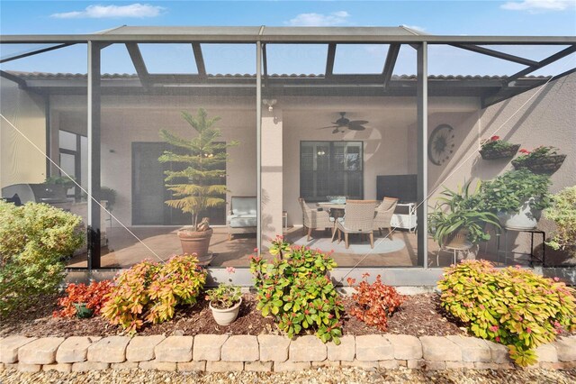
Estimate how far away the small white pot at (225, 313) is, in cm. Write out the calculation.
Edge pixels: (209, 307), (240, 307)
Physical size ~ 27.4 cm
Apparent size = 240 - 209 = 31 px
Focal length ~ 220 px
Depth = focal length * physical size / apparent size = 220 * 27.4 / 31 = 194.5 cm
